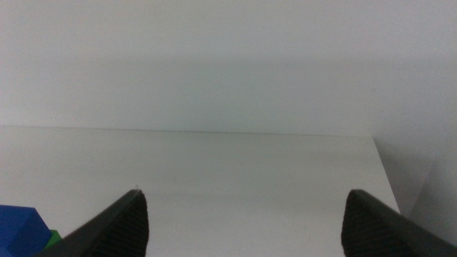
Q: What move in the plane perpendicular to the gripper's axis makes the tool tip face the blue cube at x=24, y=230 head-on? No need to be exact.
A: Left by 22 cm, then down by 15 cm.
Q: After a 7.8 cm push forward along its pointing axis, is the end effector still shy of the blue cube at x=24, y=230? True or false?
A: True.
